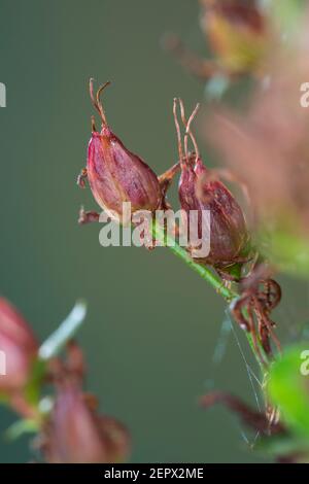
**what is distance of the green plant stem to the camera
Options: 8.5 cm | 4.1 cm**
8.5 cm

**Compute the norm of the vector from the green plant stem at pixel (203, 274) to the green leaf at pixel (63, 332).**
1.3 cm

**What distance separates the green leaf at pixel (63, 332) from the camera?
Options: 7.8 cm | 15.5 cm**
7.8 cm

